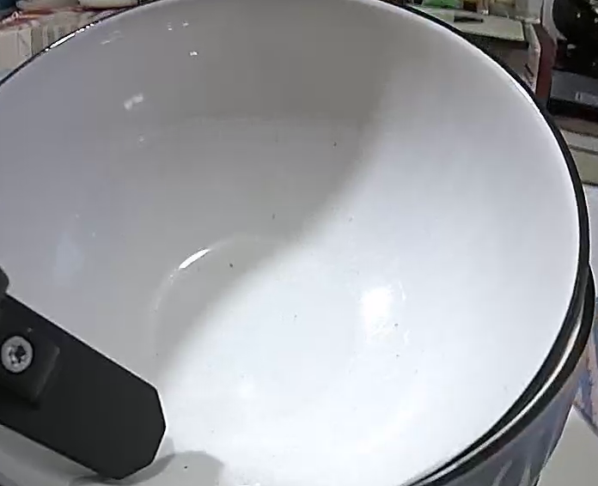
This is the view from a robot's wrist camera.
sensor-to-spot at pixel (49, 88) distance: 12.7 cm
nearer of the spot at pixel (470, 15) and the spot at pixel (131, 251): the spot at pixel (131, 251)
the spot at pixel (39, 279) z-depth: 12.6 cm
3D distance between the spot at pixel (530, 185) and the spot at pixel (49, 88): 9.7 cm
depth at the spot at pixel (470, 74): 12.2 cm
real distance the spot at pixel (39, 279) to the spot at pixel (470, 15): 133.8 cm
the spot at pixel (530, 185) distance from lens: 10.5 cm
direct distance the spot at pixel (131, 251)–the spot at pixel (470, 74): 8.1 cm
